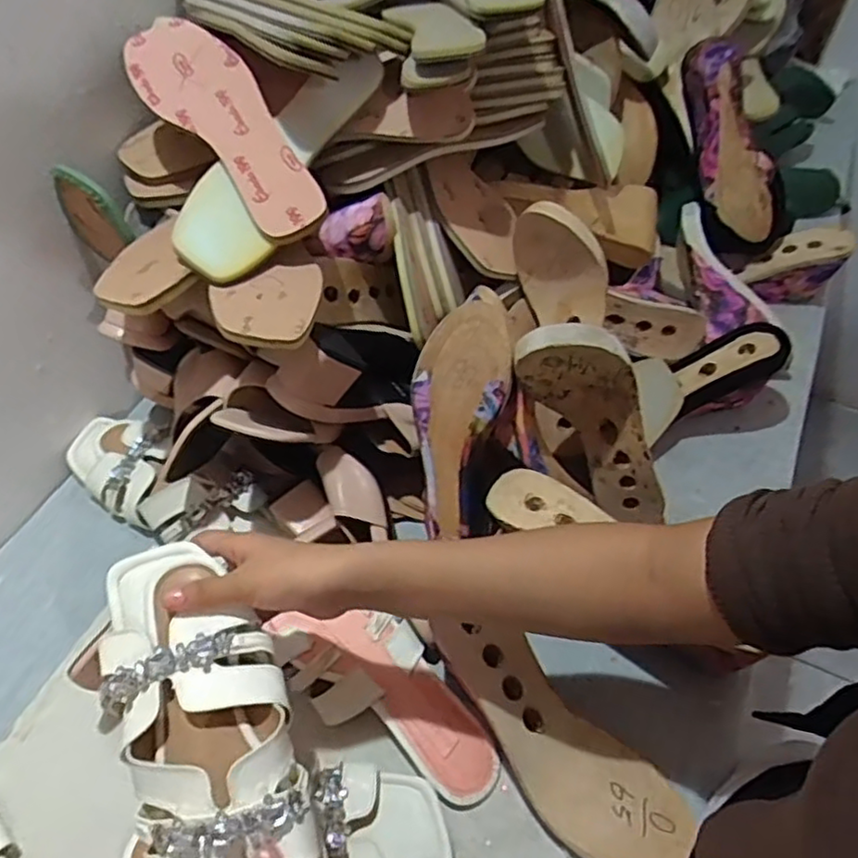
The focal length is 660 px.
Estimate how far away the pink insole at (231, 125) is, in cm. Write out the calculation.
Edge pixels: (145, 29), (319, 219)
Real span ≈ 21.3 cm
Span in the image = √((319 - 145)² + (219 - 29)²) = 258 px
Distance = focal length × real span / span in the image = 660 × 21.3 / 258 = 54.5 cm
